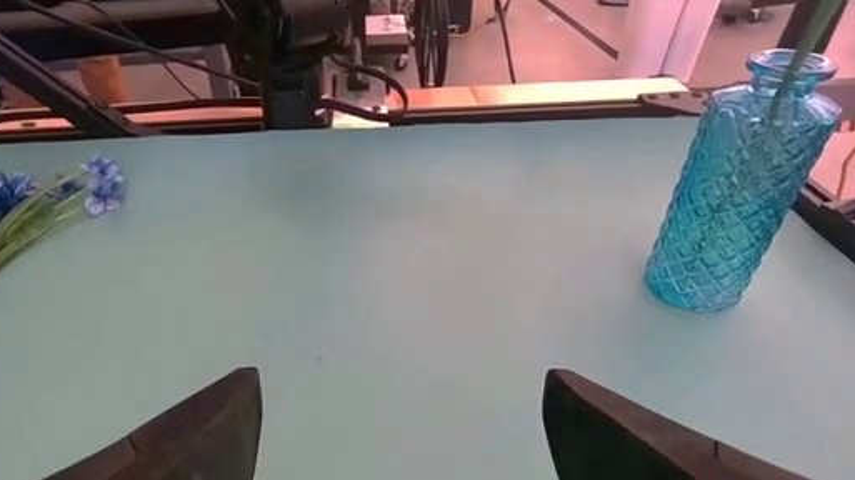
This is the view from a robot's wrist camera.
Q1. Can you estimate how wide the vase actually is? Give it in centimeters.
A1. Approx. 5.4 cm

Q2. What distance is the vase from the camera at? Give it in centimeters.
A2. Approx. 25.2 cm

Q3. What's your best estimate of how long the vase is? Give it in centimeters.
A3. Approx. 11.9 cm

